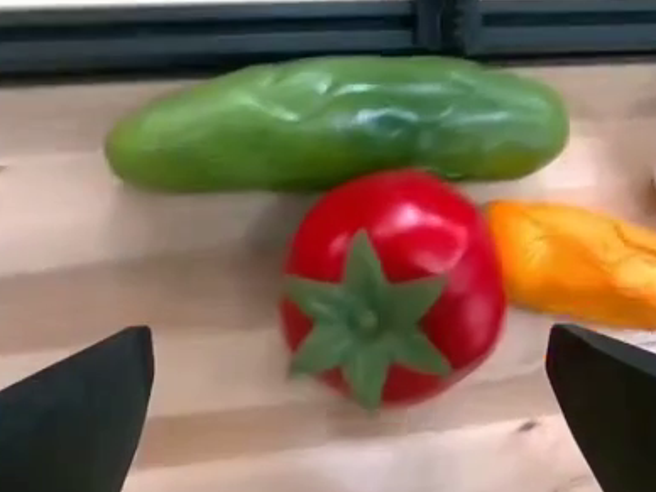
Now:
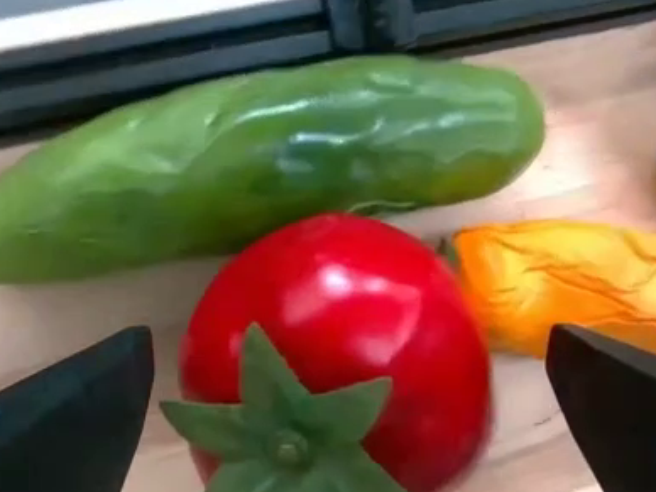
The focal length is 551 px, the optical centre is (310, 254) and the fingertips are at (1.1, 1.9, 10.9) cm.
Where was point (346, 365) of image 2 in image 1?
[416, 268]
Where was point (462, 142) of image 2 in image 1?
[505, 135]
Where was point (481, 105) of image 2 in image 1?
[524, 109]
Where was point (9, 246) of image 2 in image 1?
[161, 156]
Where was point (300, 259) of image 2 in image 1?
[385, 195]
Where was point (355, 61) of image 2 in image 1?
[435, 59]
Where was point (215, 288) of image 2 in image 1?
[320, 207]
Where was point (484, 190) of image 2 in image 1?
[515, 174]
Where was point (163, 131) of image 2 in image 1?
[289, 89]
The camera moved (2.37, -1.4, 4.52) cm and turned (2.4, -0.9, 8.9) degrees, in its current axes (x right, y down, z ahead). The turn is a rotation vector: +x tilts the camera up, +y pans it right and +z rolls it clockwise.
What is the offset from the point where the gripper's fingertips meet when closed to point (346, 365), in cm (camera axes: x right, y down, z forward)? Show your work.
Match in image 1: (416, 268)
Lens distortion: small
Without the rotation = (416, 268) rotated by (-2.4, 0.9, -8.9) degrees = (428, 274)
Parallax in y = 274 - 365 = -91 px
Pixels from centre = 274 - 254 = 20 px
Depth = (focal length × move down - pixels from centre × move ahead) / parallax = (551 × (-1.4) - 20 × 4.52) / (-91) = (-771.4 - 90.4) / (-91) = -861.8 / (-91) = 9.5 cm
Right of the camera = (x - centre x) × depth / focal length = (346 - 310) × 9.5 / 551 = 0.6 cm
Down from the camera = (y - centre y) × depth / focal length = (365 - 254) × 9.5 / 551 = 1.9 cm
Offset = (right, down, depth) - fingertips = (0.6, 1.9, 9.5) - (1.1, 1.9, 10.9) = (-0.5, 0.0, -1.4) cm
Between the fingers? yes
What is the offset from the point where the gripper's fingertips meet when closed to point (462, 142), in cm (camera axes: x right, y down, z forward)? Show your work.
Match in image 1: (505, 135)
Lens distortion: small
Without the rotation = (505, 135) rotated by (-2.4, 0.9, -8.9) degrees = (494, 129)
Parallax in x = 494 - 462 = 32 px
Pixels from centre = 494 - 310 = 184 px
Depth = (focal length × move right - pixels from centre × move ahead) / parallax = (551 × 2.37 - 184 × 4.52) / 32 = (1305.87 - 831.68) / 32 = 474.19 / 32 = 14.8 cm
Right of the camera = (x - centre x) × depth / focal length = (462 - 310) × 14.8 / 551 = 4.1 cm
Down from the camera = (y - centre y) × depth / focal length = (142 - 254) × 14.8 / 551 = -3.0 cm
Offset = (right, down, depth) - fingertips = (4.1, -3.0, 14.8) - (1.1, 1.9, 10.9) = (3.0, -4.9, 3.9) cm
Between the fingers? no
